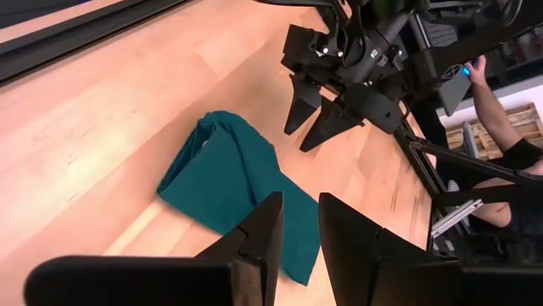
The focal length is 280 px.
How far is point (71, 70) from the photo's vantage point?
0.245 m

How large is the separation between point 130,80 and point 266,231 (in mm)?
272

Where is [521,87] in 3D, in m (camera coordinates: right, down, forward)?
(2.576, -0.716, 2.831)

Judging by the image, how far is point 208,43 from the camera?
0.360 m

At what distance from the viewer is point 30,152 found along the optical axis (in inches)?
8.40

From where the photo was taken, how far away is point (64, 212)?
21.9 centimetres

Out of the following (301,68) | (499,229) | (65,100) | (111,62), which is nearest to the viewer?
(65,100)

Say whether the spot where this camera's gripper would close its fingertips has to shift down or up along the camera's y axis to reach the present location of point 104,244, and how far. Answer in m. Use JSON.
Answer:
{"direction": "down", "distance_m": 0.056}

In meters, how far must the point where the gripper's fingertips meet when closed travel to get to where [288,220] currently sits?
0.282

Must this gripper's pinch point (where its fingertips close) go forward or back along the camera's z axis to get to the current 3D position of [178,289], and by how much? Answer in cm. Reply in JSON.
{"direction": "back", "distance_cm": 7.4}

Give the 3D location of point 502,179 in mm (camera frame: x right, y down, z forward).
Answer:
(570, 59, 677)

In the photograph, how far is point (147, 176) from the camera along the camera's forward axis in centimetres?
26.9

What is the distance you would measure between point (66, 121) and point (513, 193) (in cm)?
86.4

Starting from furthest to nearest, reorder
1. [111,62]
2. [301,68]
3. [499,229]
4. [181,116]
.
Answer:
[499,229] > [301,68] > [181,116] > [111,62]

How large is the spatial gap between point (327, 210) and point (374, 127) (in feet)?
1.943

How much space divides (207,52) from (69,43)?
0.507 ft

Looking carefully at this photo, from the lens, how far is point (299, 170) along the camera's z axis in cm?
42.4

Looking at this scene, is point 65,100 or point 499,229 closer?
point 65,100

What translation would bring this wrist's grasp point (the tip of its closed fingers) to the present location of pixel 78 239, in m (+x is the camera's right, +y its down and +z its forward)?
(-0.169, 0.049, 0.112)

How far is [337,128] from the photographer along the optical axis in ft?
1.077

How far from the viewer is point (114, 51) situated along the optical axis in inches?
10.81

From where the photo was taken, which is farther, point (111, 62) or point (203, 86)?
point (203, 86)

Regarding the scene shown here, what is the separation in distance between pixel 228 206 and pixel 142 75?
17.2cm

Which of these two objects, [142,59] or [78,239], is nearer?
[78,239]

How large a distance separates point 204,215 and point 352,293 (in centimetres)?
25.0

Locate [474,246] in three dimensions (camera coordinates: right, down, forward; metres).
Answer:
(0.632, 0.286, 0.856)

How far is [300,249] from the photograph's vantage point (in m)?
0.387
